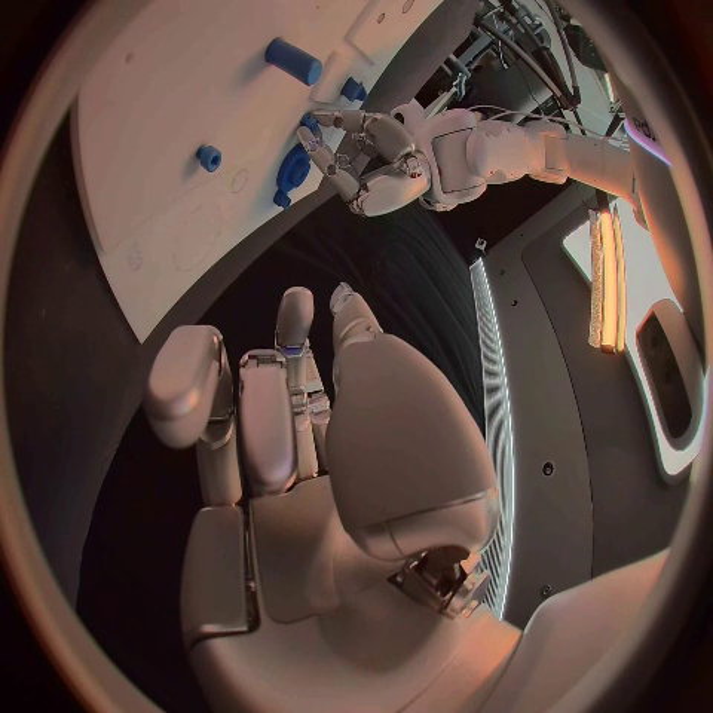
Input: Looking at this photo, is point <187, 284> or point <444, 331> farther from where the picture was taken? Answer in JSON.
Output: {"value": "point <444, 331>"}
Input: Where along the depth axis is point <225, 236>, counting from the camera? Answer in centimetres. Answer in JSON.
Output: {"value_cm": 20.3}
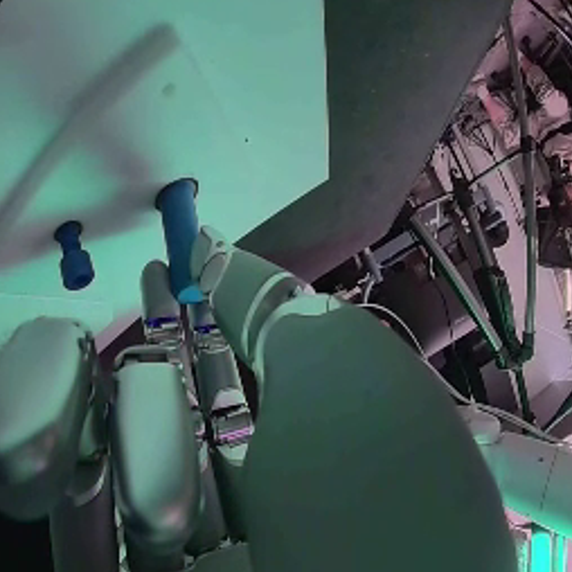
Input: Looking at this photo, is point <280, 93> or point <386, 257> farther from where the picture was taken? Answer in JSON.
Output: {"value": "point <386, 257>"}
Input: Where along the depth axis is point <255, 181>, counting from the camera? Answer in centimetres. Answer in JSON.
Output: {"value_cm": 18.8}
